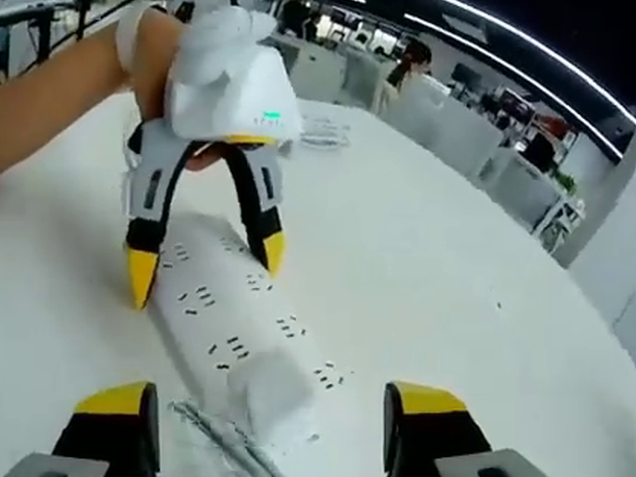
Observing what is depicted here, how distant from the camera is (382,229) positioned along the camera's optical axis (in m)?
0.45

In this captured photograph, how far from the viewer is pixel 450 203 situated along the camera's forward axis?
678mm

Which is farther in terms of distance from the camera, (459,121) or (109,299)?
(459,121)

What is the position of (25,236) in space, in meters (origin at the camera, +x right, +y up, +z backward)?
(-0.259, 0.004, -0.200)

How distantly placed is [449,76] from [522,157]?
339.9 centimetres

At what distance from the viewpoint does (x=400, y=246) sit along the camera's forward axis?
0.44m

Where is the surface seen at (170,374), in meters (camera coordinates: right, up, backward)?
(-0.096, -0.091, -0.184)

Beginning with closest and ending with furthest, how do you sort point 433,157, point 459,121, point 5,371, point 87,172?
point 5,371
point 87,172
point 433,157
point 459,121

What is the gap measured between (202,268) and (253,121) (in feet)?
0.41

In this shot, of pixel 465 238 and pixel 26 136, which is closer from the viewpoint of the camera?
pixel 26 136

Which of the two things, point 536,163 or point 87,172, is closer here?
point 87,172

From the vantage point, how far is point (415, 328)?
1.044ft

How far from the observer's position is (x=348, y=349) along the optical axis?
0.26m

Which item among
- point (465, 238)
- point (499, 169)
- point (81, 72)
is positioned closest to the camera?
point (81, 72)

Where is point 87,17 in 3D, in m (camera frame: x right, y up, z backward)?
(-1.063, 1.123, -0.991)

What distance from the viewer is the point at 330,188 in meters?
0.48

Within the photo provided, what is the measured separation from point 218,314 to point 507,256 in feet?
2.02

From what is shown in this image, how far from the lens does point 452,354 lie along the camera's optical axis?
0.31 m

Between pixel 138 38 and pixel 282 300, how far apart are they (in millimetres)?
226

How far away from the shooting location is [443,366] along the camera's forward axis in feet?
0.95

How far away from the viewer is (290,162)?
0.50 m

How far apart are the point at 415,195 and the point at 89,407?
623 millimetres

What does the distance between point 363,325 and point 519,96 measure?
5.12 metres
